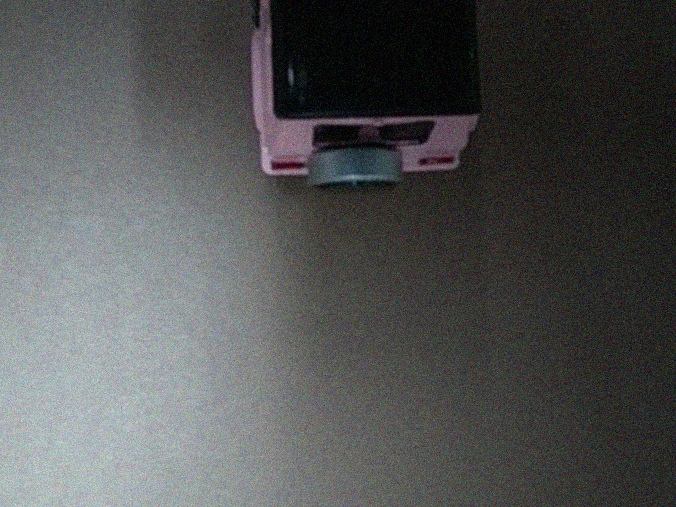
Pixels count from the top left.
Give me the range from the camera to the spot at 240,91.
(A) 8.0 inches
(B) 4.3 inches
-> A
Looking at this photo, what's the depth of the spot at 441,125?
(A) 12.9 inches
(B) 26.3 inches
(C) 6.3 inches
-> C
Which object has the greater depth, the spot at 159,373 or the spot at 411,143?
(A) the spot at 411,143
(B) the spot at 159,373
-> B
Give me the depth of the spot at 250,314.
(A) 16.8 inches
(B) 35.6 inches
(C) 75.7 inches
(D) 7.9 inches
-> D
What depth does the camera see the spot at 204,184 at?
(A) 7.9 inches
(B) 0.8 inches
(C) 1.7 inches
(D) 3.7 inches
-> A
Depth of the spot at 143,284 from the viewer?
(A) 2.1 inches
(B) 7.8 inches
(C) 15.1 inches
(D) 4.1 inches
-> B
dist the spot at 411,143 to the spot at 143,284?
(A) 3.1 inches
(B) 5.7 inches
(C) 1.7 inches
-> A
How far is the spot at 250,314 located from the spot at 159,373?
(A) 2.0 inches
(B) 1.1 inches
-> B
